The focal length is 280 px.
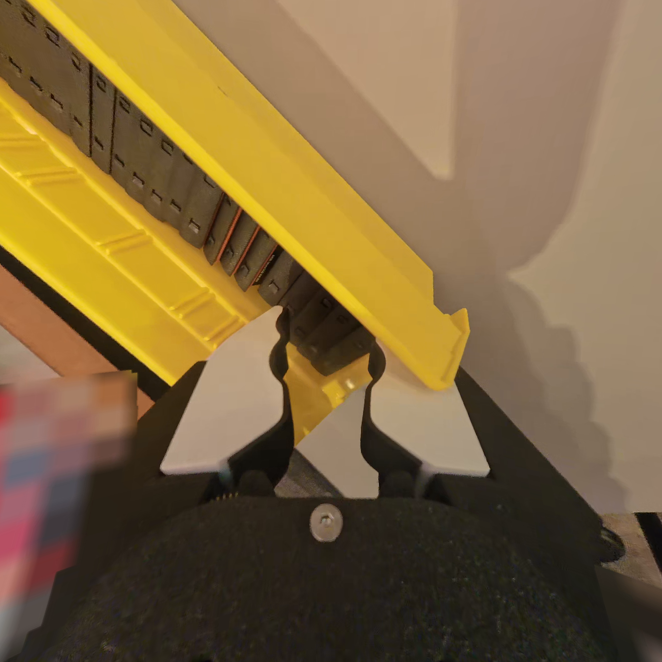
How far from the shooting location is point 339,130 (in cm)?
14.1

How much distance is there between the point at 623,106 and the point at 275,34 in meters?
0.148

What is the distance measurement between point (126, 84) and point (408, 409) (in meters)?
0.107

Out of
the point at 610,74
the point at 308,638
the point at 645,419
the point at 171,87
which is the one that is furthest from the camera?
the point at 645,419

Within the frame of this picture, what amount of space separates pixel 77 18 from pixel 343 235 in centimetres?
8.1

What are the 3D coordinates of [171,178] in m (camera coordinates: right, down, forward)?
(-0.084, -0.080, 0.146)

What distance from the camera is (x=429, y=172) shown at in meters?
0.136

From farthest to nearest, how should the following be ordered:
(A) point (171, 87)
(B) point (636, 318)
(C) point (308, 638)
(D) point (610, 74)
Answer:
(B) point (636, 318) > (D) point (610, 74) > (A) point (171, 87) > (C) point (308, 638)

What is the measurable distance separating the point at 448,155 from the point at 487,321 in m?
0.091

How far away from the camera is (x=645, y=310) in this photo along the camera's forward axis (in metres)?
0.132

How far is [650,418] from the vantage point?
157mm

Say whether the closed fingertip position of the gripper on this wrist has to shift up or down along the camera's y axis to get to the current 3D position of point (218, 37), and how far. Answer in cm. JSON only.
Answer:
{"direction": "up", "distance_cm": 13.7}

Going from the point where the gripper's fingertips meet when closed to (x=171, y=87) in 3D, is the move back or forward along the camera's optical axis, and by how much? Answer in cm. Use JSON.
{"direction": "back", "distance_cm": 6.8}

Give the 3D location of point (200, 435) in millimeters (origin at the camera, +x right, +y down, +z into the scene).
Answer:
(-32, 26, 68)

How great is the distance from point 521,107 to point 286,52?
4.28 inches

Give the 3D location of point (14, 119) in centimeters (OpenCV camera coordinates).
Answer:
(-16.5, -11.0, 14.5)

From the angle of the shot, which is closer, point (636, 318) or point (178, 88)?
point (178, 88)

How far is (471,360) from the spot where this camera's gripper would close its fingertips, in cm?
10.3

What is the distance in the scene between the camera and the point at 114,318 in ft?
0.441

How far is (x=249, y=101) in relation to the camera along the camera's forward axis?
115 millimetres

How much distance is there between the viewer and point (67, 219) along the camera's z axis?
140 mm

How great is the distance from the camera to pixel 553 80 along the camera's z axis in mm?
106

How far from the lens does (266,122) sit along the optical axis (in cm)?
11.3

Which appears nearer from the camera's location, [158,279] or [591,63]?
[591,63]

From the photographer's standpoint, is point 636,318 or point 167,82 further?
point 636,318

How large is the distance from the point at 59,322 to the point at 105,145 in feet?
0.545

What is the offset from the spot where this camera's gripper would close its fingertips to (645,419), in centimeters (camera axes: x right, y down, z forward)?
(18.0, 6.0, 1.4)
